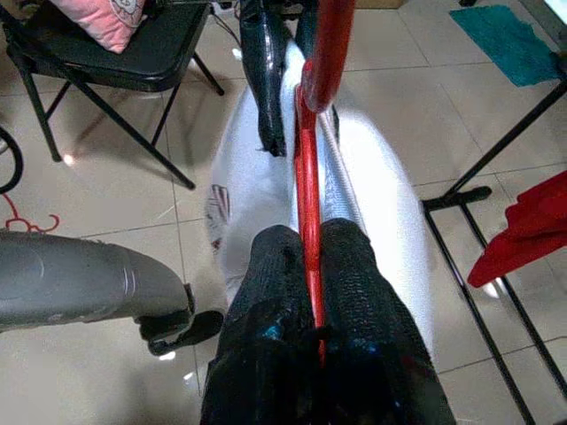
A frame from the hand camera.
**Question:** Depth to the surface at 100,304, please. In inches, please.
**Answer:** About 15.1 inches

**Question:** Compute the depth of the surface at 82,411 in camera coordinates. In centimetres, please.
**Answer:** About 79.7 centimetres

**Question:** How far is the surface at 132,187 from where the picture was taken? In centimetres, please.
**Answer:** About 107.1 centimetres

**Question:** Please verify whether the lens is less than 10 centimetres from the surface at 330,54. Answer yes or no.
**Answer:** Yes

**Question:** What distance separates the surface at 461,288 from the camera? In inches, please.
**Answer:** About 39.8 inches

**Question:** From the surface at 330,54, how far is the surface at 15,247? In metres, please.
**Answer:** About 0.348 metres

